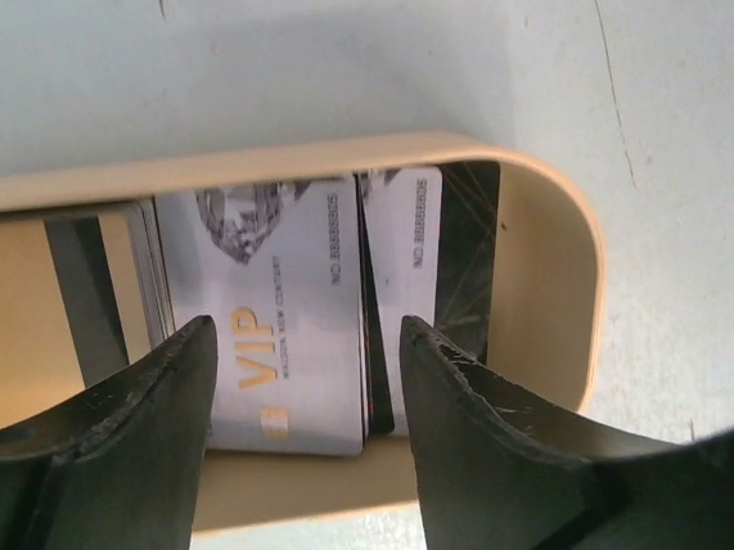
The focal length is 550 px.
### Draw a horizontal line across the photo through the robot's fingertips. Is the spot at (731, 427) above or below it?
below

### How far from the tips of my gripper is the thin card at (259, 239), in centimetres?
approx. 2.7cm

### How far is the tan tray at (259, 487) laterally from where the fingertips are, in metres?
left by 0.014m

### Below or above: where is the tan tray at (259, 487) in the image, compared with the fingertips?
below

